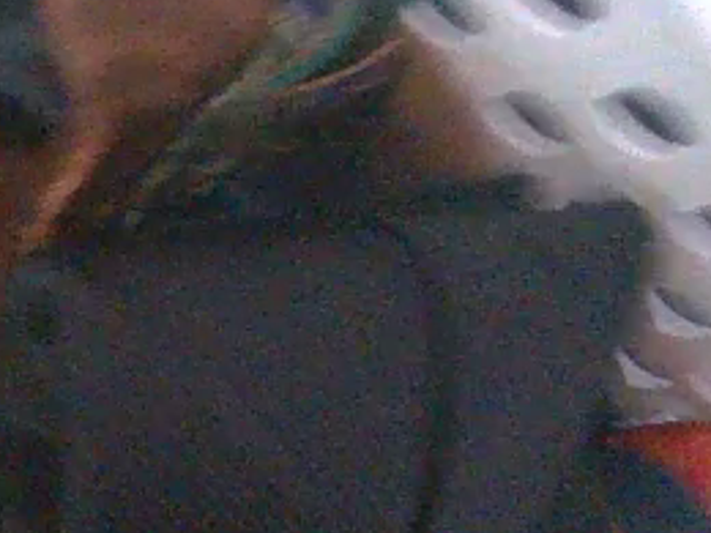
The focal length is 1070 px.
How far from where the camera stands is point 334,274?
9.1cm

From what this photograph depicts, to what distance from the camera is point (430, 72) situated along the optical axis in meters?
0.109

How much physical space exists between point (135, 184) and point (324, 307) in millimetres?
19

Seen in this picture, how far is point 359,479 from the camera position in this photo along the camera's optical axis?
0.285ft

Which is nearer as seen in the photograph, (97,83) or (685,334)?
(97,83)

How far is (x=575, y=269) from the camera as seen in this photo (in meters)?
0.108

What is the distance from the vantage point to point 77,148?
0.270ft

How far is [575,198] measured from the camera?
116 mm

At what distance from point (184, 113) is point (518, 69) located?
3.3 centimetres

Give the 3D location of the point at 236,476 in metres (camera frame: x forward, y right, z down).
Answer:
(0.083, -0.009, 0.016)

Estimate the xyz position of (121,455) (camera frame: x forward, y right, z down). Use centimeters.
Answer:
(8.1, -1.8, 1.5)

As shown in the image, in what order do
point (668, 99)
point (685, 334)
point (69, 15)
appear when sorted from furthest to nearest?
point (685, 334), point (668, 99), point (69, 15)

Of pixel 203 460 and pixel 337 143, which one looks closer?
pixel 203 460

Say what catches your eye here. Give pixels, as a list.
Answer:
- dark navy tie (263, 479)

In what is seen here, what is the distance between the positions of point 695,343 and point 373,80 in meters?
0.050

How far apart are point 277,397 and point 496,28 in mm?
40

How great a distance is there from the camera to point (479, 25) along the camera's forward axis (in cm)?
10.2

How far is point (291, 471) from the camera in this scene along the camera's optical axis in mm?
84
